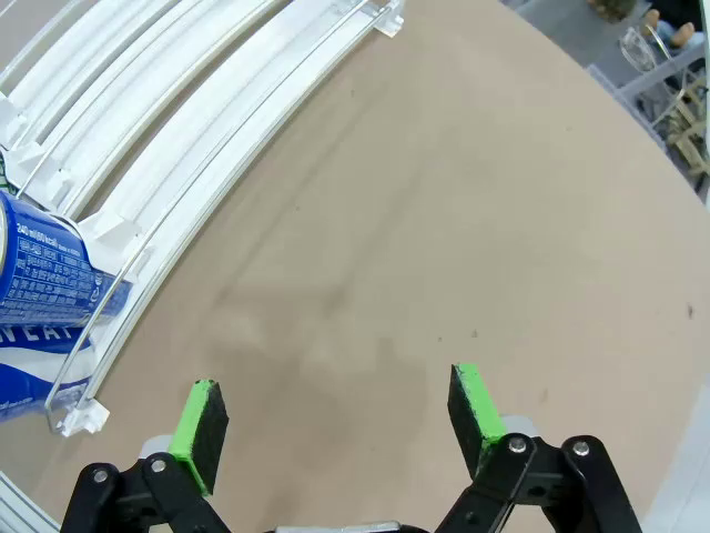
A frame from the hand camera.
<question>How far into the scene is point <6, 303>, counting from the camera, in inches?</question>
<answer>roughly 4.0 in</answer>
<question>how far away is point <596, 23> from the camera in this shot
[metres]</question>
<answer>roughly 1.426 m</answer>
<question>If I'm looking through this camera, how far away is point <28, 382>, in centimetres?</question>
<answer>roughly 13.6 cm</answer>
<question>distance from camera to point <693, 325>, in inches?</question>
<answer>roughly 12.7 in</answer>
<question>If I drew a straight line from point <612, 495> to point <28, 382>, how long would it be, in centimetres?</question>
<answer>roughly 22.0 cm</answer>
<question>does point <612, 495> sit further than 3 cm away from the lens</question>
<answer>yes</answer>
